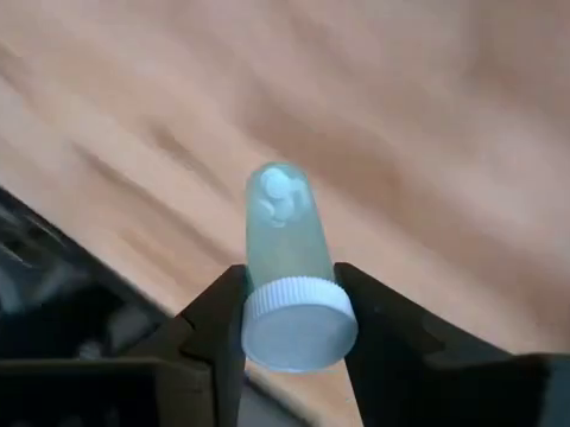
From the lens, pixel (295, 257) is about 3.8 inches away.
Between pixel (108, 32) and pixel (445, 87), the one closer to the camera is pixel (445, 87).
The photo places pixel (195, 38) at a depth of 10.3 inches.
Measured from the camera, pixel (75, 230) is 13.6 inches away.
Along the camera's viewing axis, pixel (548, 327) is 10.5 inches out.
